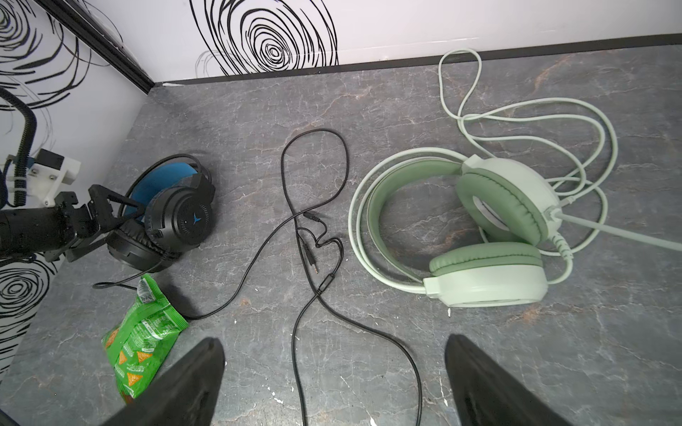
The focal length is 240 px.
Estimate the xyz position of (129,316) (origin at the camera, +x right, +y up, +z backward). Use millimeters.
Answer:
(-307, -148, -357)

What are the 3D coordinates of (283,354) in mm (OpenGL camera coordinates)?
(-69, -185, -329)

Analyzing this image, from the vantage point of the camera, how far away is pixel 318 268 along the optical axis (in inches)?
14.02

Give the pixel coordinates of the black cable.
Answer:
(317, 130)

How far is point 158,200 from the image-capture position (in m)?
0.359

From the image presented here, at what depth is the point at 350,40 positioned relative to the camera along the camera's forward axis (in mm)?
467

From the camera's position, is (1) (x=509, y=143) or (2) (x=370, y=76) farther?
(2) (x=370, y=76)

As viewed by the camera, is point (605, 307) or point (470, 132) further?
point (470, 132)

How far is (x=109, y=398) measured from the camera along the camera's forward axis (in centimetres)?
37.7

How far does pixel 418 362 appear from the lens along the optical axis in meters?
0.284

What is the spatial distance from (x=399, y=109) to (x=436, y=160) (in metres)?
0.148

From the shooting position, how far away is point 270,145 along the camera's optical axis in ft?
1.522

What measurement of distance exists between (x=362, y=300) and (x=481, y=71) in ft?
1.294

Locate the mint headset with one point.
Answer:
(490, 236)

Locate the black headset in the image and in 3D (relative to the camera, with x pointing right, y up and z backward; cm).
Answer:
(177,217), at (-23.3, -0.8, -35.5)

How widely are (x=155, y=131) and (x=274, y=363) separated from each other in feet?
1.896

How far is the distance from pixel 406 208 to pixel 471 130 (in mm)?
153

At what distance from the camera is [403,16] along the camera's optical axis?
1.342 feet

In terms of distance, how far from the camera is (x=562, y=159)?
1.032 feet

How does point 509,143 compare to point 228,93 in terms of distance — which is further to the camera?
point 228,93
